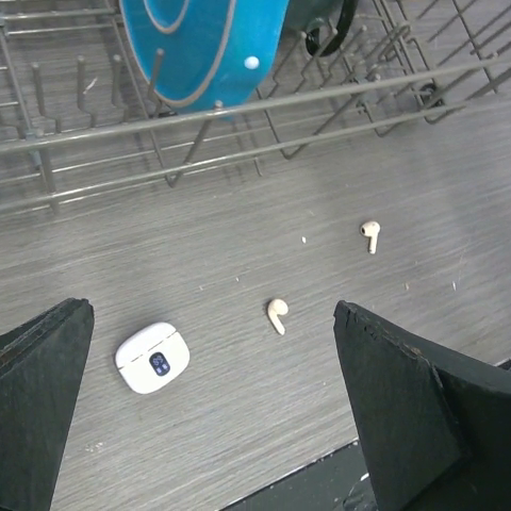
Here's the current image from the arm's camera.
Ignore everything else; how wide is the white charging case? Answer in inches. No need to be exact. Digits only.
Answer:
2
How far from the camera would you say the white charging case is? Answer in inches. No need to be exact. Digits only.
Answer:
12
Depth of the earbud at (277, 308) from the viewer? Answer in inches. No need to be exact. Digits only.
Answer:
14
